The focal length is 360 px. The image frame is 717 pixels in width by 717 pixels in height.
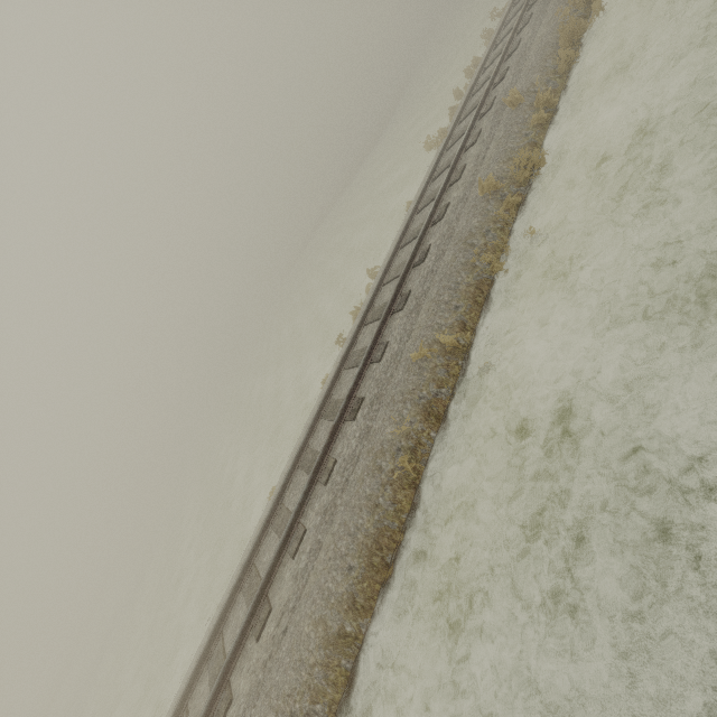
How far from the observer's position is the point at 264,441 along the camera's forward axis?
19.2 meters

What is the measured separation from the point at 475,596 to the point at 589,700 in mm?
1561

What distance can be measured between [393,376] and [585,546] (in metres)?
4.23

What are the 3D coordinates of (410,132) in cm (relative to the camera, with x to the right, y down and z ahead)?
(410, -1775, 2819)

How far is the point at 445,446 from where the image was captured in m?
6.15

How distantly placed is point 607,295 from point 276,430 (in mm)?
15901

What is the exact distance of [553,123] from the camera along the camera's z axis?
27.7 feet

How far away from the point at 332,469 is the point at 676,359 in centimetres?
568

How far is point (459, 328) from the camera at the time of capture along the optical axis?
6867 mm

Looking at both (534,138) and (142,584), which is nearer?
(534,138)

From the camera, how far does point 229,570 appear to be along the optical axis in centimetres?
1362

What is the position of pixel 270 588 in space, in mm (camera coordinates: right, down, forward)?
(-1707, 4468, 6957)

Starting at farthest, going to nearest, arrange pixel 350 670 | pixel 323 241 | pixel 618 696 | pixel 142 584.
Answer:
pixel 323 241 → pixel 142 584 → pixel 350 670 → pixel 618 696

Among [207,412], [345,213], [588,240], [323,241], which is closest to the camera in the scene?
[588,240]

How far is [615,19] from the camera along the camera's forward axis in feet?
30.0

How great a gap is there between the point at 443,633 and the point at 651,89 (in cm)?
1002

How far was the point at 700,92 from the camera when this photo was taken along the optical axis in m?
5.73

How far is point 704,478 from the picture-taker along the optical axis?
341 centimetres

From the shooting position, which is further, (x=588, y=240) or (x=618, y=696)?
(x=588, y=240)

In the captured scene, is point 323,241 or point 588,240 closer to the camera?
point 588,240

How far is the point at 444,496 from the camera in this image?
5867 millimetres
